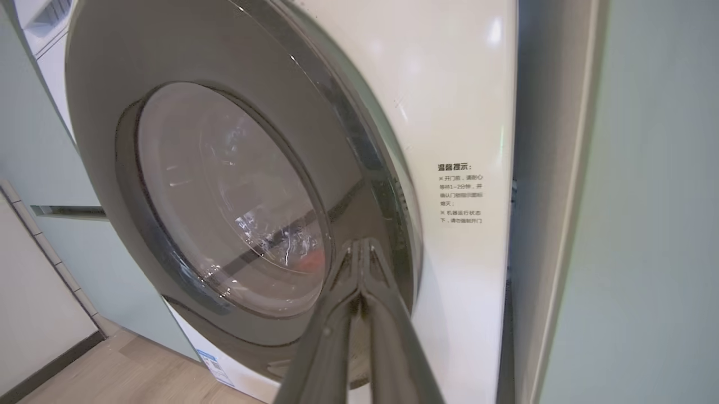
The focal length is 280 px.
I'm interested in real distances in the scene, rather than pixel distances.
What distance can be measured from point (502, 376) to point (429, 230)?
7.61 inches

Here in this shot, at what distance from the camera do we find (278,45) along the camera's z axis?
168 millimetres

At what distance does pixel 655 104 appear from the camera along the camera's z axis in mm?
137

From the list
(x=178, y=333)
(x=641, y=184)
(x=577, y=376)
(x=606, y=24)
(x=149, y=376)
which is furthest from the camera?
(x=149, y=376)

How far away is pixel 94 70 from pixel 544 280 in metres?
0.451

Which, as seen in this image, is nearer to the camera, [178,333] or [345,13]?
[345,13]

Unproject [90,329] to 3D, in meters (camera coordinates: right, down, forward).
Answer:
(-0.929, 0.446, 0.902)

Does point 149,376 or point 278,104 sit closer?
point 278,104

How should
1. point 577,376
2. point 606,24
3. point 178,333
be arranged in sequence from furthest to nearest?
point 178,333 → point 577,376 → point 606,24

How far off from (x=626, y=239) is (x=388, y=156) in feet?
0.532

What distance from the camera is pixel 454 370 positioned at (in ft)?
0.893

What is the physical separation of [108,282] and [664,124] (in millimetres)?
983

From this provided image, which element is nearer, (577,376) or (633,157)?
(633,157)

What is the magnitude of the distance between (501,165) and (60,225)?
0.935 metres

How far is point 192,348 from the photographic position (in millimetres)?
609

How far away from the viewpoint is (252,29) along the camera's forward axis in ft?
0.569

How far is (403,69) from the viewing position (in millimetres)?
172

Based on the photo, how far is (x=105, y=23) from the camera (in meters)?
0.223

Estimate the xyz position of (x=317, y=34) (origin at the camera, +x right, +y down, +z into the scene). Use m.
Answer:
(-0.026, -0.105, 0.172)

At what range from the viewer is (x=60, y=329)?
2.725ft

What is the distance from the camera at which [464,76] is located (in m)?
0.160

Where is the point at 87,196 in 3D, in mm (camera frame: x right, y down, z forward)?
(-487, -8, 474)

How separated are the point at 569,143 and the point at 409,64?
0.107 meters
